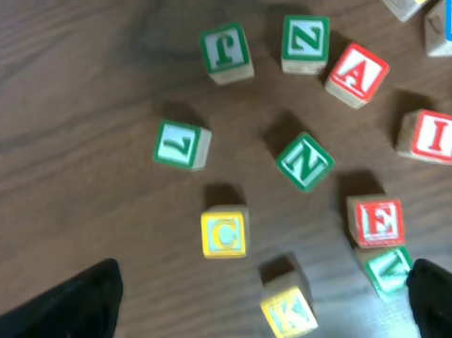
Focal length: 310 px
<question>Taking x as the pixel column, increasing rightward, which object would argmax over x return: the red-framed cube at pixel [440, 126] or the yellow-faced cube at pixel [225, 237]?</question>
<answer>the red-framed cube</answer>
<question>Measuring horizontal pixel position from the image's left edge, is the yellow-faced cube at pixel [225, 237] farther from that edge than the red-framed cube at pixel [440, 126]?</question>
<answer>no</answer>
